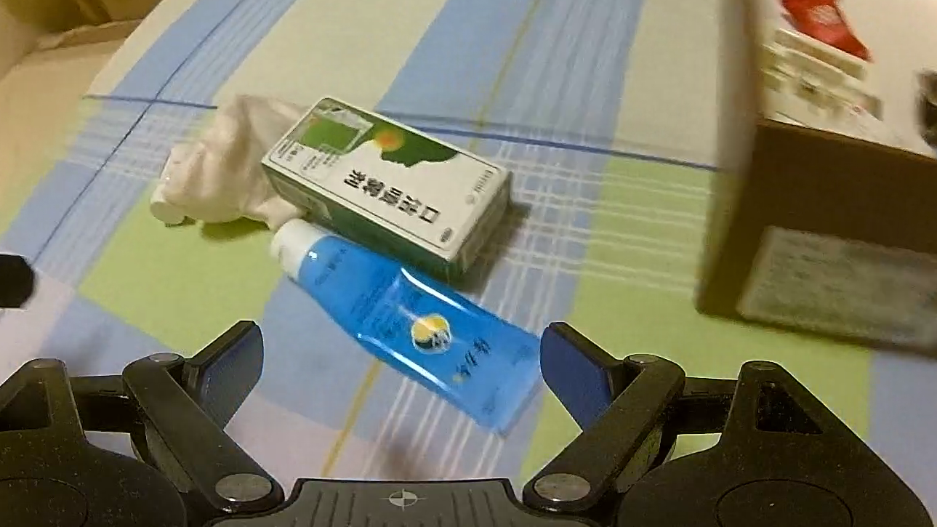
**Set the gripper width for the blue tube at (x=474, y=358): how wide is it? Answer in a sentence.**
Width-wise, the blue tube at (x=474, y=358) comes in at 0.042 metres.

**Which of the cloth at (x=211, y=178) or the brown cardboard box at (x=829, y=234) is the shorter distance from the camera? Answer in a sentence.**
Of the cloth at (x=211, y=178) and the brown cardboard box at (x=829, y=234), nearest the camera position is the brown cardboard box.

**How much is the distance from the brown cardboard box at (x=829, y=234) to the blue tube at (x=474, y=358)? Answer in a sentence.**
The distance from the brown cardboard box at (x=829, y=234) to the blue tube at (x=474, y=358) is 0.149 metres.

